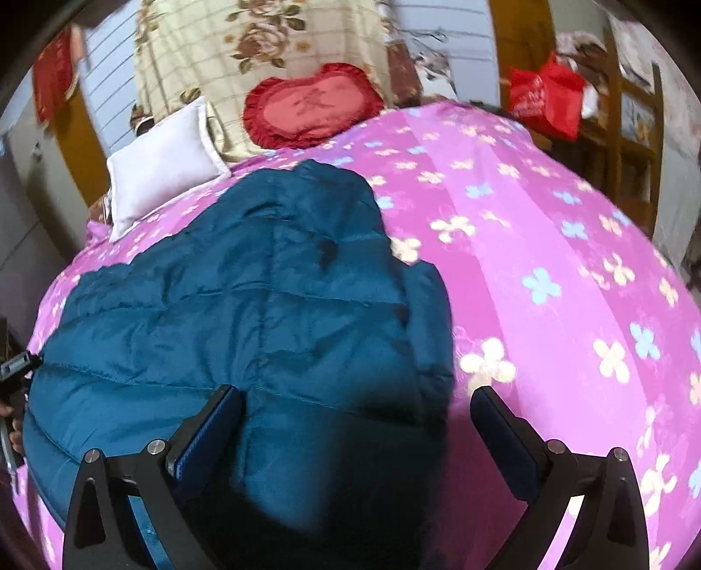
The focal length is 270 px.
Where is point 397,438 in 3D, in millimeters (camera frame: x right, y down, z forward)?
(17, 48, 93)

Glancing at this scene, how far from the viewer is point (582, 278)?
0.571 feet

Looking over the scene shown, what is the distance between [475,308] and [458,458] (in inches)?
4.17

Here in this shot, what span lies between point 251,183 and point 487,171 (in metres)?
0.315

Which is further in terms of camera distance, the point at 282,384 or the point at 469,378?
the point at 469,378

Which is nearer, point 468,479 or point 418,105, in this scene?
point 468,479

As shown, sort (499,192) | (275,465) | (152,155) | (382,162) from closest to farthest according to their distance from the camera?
(275,465) < (499,192) < (382,162) < (152,155)

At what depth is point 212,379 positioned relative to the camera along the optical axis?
118mm

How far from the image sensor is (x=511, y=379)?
142 millimetres

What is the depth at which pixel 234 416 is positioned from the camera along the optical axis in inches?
3.91

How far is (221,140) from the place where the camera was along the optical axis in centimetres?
66.1

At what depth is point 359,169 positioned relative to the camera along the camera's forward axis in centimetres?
39.7

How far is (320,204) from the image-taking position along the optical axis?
0.547 ft

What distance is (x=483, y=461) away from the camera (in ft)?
0.374

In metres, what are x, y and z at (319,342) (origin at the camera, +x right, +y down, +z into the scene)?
(-0.015, 0.013, 0.118)

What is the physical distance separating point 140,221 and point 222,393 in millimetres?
756

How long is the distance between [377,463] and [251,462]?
0.047m
